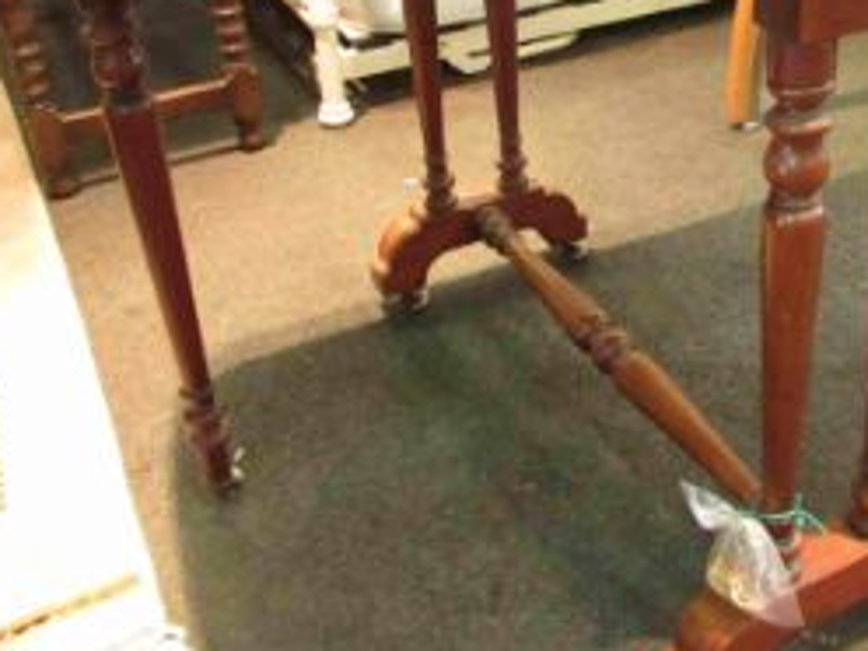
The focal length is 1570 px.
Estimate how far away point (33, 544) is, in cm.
152.7
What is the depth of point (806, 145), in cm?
116.8
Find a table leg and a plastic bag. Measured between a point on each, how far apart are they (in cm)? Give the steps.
Table leg: pixel (789, 351), depth ≈ 126.5 cm
Plastic bag: pixel (743, 561), depth ≈ 132.7 cm
Offset across the image ≈ 18.7 cm
Depth offset = 132.7 − 126.5 = 6.2 cm
Straight-line distance = √(offset across the image² + depth offset²) = √(18.7² + 6.2²) = 19.7 cm
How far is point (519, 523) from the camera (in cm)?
157.2
